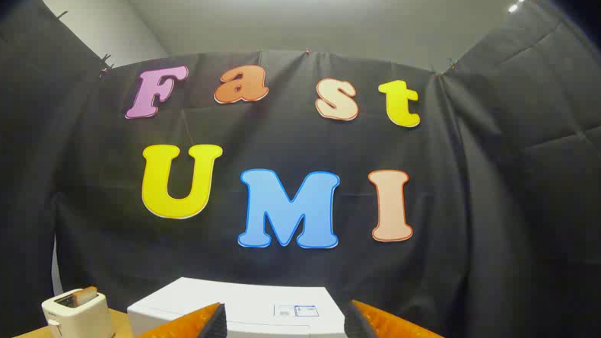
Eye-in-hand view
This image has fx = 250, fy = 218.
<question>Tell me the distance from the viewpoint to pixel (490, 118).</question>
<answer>approximately 771 mm</answer>
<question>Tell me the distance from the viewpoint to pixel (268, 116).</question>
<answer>approximately 965 mm</answer>
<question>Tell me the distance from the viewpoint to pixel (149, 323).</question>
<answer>approximately 270 mm</answer>
